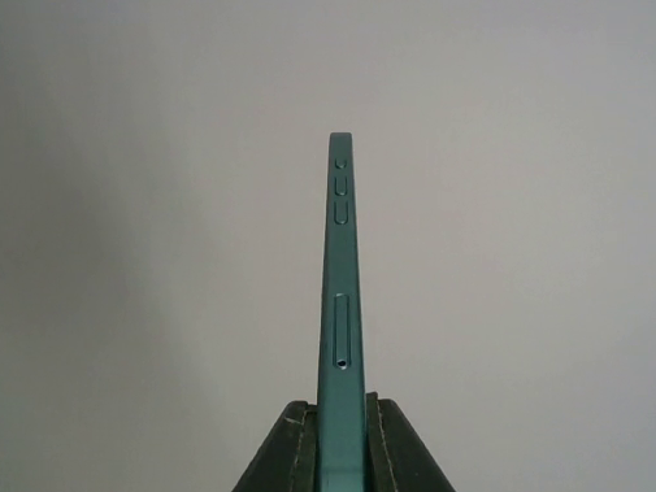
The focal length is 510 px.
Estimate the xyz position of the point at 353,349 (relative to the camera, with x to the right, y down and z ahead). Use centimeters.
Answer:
(0.5, 1.9, 9.4)

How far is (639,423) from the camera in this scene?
481 mm

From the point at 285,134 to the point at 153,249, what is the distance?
18.2 cm

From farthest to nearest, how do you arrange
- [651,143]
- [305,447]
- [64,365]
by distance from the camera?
[64,365], [651,143], [305,447]

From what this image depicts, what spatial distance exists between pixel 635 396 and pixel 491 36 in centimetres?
38.3

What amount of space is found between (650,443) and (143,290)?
20.76 inches

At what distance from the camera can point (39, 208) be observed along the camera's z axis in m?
0.546

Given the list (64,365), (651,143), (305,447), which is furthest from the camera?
(64,365)

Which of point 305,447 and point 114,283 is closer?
point 305,447

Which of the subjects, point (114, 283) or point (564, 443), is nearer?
point (564, 443)

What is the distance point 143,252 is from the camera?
0.534 metres

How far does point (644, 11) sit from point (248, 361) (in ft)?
1.730

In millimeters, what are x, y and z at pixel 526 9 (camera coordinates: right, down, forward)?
(200, -238, 508)

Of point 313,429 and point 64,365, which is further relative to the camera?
point 64,365

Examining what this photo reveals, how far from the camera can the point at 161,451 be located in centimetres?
51.8

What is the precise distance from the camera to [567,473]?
48.5 cm

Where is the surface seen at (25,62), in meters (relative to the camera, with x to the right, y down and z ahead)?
(-0.331, -0.200, 0.560)

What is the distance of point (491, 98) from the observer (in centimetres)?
50.6

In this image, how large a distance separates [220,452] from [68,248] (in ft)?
0.873

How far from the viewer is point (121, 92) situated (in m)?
0.549

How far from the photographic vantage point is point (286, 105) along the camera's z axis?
53.3cm

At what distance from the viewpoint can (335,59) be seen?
1.743 ft

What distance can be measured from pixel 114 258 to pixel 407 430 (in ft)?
1.692
